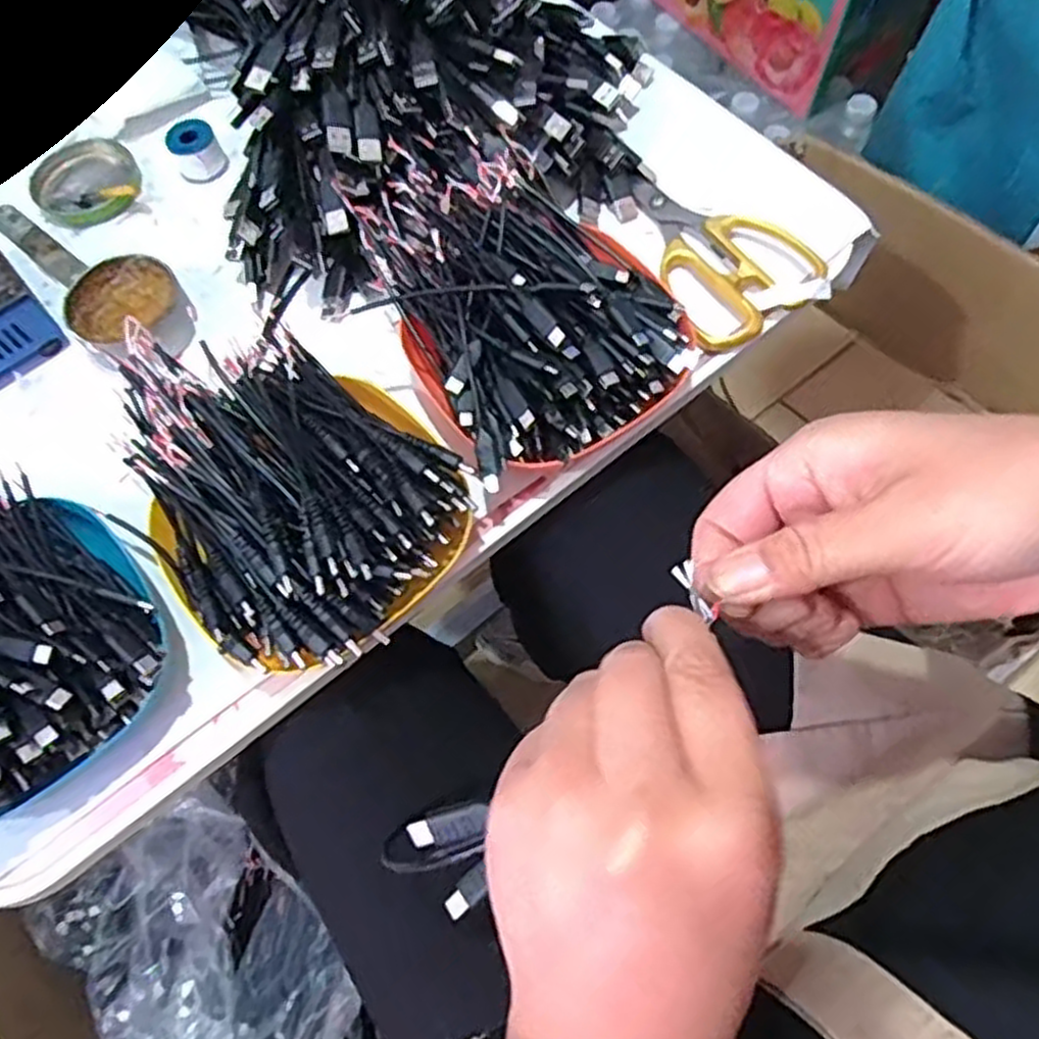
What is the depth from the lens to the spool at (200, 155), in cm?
51.1
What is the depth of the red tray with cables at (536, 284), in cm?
42.3
